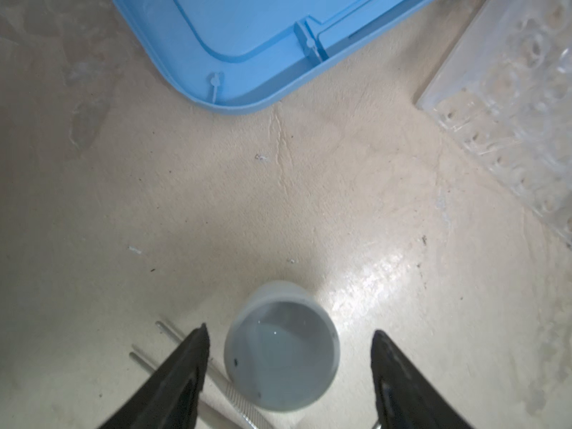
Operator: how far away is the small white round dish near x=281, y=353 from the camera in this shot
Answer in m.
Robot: 0.117 metres.
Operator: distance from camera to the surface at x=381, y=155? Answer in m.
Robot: 0.130 metres.
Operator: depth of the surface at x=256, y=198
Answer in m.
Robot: 0.126 metres.
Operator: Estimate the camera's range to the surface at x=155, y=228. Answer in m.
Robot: 0.123 metres.
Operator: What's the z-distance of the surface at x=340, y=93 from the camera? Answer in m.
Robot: 0.126 metres.
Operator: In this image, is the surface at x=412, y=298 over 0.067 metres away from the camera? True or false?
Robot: True.
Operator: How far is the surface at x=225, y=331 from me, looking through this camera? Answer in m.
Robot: 0.130 metres.
